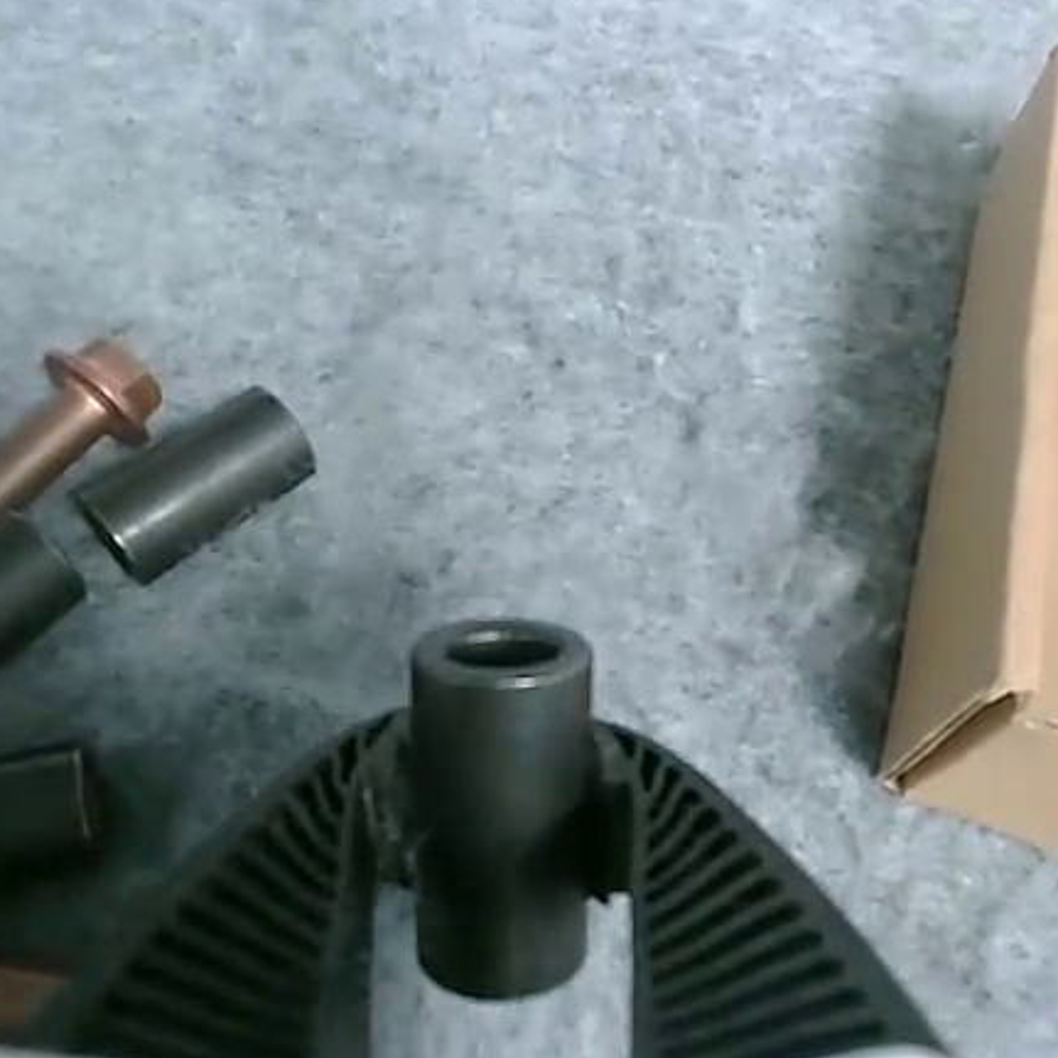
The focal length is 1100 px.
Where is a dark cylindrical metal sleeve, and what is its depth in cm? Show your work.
Location: (236, 457)
Edges: (103, 541), (292, 417)
Apparent size = √((292 - 103)² + (541 - 417)²) = 226 px
Physical size ≈ 3.4 cm
Depth = focal length · physical size / apparent size = 1100 · 3.4 / 226 = 16.5 cm
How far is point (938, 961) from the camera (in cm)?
16.5
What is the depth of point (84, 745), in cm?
15.2
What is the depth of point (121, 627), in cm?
16.9
